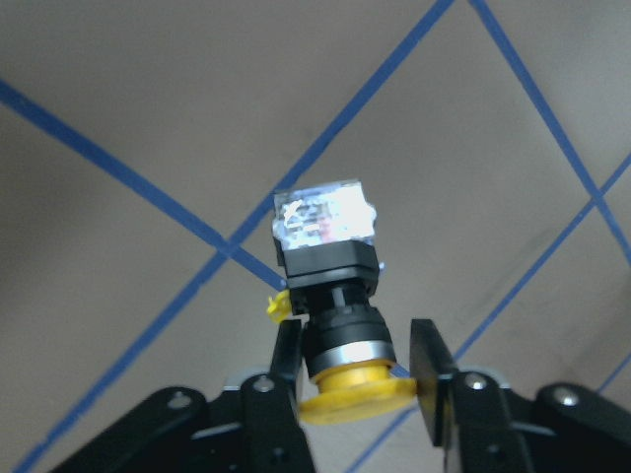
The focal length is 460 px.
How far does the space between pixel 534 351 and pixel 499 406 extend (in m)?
0.348

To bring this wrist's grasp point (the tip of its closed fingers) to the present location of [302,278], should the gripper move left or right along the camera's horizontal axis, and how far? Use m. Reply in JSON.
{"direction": "left", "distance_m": 0.018}

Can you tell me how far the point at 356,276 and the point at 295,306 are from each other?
0.024 m

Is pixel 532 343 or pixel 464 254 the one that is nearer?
pixel 464 254

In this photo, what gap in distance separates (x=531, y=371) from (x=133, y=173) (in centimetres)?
36.7

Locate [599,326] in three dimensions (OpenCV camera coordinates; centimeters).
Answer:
(26.0, 8.7, 43.3)

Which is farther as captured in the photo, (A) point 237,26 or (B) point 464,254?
(B) point 464,254

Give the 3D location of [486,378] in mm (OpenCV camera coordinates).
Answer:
(40, 35, 112)

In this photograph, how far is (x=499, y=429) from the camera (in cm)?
8.7

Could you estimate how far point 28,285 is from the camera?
0.259 meters

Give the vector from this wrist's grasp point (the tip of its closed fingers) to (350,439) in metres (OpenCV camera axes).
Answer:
(0.010, 0.120, 0.197)

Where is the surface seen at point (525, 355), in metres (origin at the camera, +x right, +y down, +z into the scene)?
(0.179, 0.106, 0.406)

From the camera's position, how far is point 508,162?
1.180ft

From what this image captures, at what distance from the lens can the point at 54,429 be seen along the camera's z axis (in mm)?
278

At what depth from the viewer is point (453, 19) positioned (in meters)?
0.321

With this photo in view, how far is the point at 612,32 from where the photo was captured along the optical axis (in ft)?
1.219

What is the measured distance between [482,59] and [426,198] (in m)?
0.109

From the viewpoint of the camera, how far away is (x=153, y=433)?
0.094m

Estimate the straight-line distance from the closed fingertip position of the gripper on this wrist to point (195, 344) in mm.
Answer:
171

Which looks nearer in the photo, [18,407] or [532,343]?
[18,407]

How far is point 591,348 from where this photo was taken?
434 mm

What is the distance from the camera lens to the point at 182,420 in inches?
3.92

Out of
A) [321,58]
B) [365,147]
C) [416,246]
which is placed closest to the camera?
[321,58]

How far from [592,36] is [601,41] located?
0.011 meters

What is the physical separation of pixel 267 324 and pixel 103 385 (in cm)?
10.7

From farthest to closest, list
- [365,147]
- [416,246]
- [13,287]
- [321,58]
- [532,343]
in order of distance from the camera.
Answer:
1. [532,343]
2. [416,246]
3. [365,147]
4. [321,58]
5. [13,287]

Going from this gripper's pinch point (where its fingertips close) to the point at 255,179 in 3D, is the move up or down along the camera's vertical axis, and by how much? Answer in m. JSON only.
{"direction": "up", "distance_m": 0.074}
